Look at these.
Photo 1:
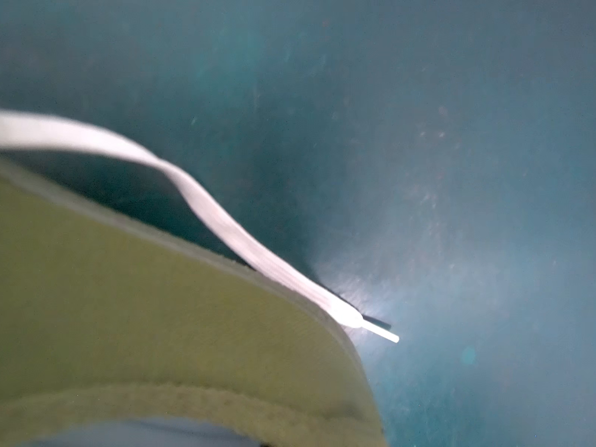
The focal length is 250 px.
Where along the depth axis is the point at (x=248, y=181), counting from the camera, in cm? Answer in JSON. {"estimate_cm": 11.5}
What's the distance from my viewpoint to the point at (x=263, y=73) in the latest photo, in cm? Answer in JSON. {"estimate_cm": 11.1}
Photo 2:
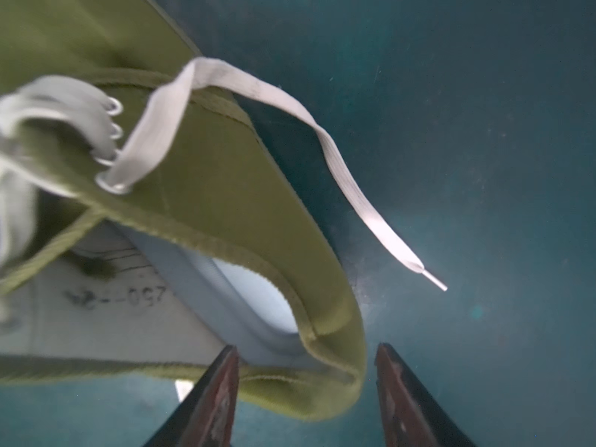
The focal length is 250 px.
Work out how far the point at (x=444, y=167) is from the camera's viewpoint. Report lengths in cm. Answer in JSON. {"estimate_cm": 16.5}
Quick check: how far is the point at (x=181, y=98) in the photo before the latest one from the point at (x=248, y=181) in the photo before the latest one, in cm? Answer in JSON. {"estimate_cm": 4.3}
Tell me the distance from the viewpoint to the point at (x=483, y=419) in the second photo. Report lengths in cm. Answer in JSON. {"estimate_cm": 20.5}
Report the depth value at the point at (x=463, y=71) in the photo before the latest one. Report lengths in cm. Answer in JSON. {"estimate_cm": 12.6}
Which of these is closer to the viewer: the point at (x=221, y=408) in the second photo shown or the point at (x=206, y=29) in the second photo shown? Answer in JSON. {"estimate": "point at (x=221, y=408) in the second photo shown"}
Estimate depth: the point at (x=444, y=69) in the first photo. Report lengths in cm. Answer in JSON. {"estimate_cm": 12.4}
